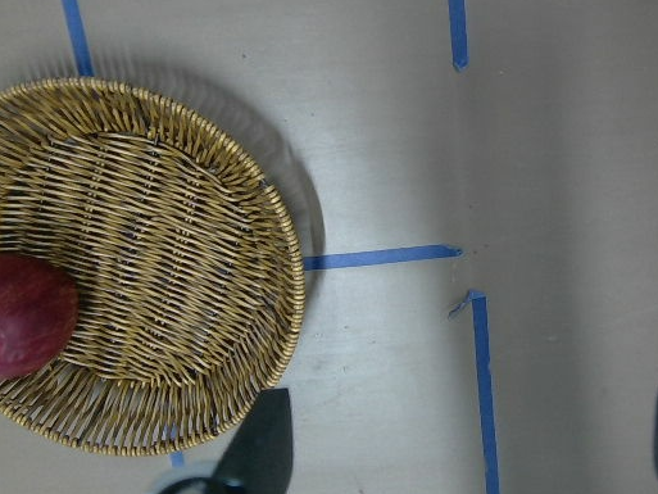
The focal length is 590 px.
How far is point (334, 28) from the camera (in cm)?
36.8
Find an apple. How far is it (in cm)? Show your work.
Position in the image: (36, 293)
Edges: (37, 258), (37, 368)
Apparent size = 368 - 258 = 110 px
Actual size: about 6.8 cm
Distance = focal length * actual size / apparent size = 590 * 6.8 / 110 = 36.5 cm
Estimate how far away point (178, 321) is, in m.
0.41
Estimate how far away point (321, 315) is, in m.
0.42
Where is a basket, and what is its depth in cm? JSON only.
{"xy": [123, 190], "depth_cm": 38.7}
